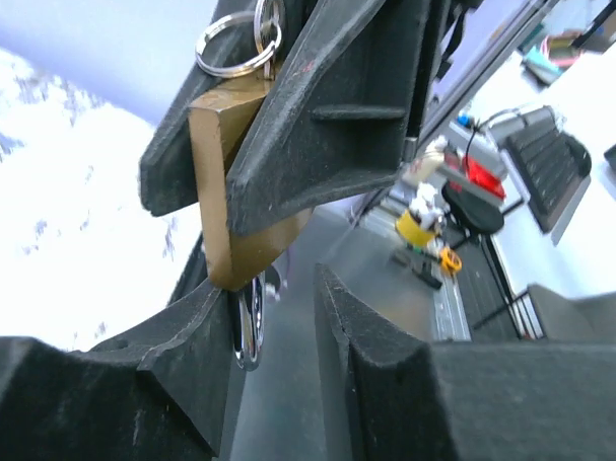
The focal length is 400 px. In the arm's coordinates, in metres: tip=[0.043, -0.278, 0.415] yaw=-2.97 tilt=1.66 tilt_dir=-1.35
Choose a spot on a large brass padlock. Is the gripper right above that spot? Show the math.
Large brass padlock: at (222, 113)
Where the gripper would land: (276, 272)
Offset right in the image: about -0.042 m
Offset up in the image: about -0.019 m (measured in the arm's xy plane; from this camera angle, the point appears above the landing spot)
Image right, in the arm's axes = (cos(yaw), sin(yaw)) = (cos(-2.97), sin(-2.97)) = (-0.985, -0.171)
Image up, in the arm's axes = (-sin(yaw), cos(yaw)) = (0.171, -0.985)
Move = offset right * image right + offset up * image up = -0.042 * (-0.985, -0.171) + (-0.019) * (0.171, -0.985) = (0.038, 0.026) m
New position = tip + move = (0.043, -0.278) + (0.038, 0.026) = (0.081, -0.252) m
Distance to move = sqrt(0.038^2 + 0.026^2) = 0.046 m
Lined up (within 0.02 m)? 0.046 >= 0.02, so no
